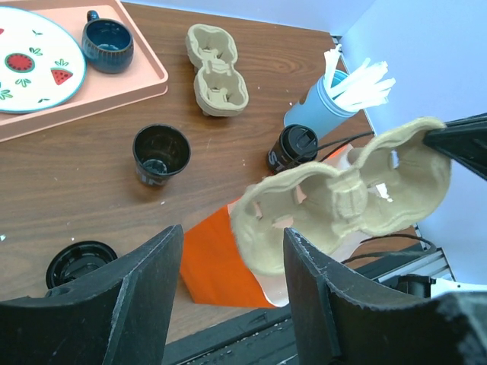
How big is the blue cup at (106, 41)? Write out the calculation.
Actual span ≈ 9.3 cm
Endpoints: (95, 68), (116, 21)
Span in pixels = √((116 − 95)² + (68 − 21)²) = 51 px
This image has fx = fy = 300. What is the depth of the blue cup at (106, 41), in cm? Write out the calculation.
Distance = focal length × actual span / span in pixels = 300 × 9.3 / 51 = 54.7 cm
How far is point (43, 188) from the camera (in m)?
0.46
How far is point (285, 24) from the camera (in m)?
0.88
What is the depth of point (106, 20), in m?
0.53
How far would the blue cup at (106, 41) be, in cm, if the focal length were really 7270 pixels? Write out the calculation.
Distance = focal length × actual span / span in pixels = 7270 × 9.3 / 51 = 1325.7 cm
